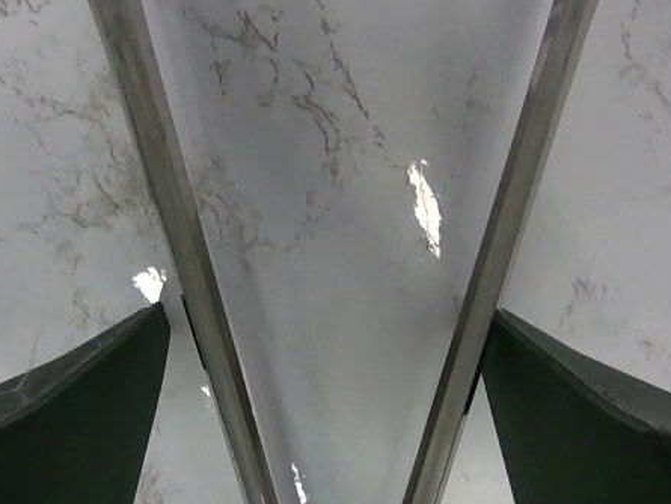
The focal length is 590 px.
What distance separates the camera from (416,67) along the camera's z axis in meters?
0.139

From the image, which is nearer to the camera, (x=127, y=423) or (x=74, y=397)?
(x=74, y=397)

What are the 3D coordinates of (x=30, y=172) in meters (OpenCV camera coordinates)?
(-0.076, -0.020, 0.145)

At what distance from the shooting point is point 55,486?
9.0cm

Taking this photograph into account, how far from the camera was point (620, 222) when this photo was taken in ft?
0.483

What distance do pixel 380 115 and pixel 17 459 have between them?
0.103 meters

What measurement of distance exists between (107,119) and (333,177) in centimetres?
5.7

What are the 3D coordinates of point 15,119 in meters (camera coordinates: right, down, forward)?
(-0.079, -0.032, 0.142)

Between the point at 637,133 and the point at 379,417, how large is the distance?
0.318 feet

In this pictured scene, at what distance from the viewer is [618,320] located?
0.153 meters

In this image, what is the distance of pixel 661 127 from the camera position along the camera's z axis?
0.142m

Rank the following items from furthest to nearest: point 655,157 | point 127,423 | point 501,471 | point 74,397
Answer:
point 501,471, point 655,157, point 127,423, point 74,397

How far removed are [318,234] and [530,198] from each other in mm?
53

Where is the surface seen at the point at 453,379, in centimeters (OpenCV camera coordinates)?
(3.1, 3.4, 15.7)

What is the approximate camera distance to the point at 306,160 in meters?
0.144

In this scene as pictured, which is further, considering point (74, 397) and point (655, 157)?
point (655, 157)

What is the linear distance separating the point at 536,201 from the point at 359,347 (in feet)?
0.191

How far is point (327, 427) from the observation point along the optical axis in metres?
0.161

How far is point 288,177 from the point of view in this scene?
0.145m

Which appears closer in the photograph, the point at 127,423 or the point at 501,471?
the point at 127,423

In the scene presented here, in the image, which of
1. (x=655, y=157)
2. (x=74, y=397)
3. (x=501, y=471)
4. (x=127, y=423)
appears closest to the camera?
(x=74, y=397)

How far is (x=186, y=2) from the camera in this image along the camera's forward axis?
0.445 ft
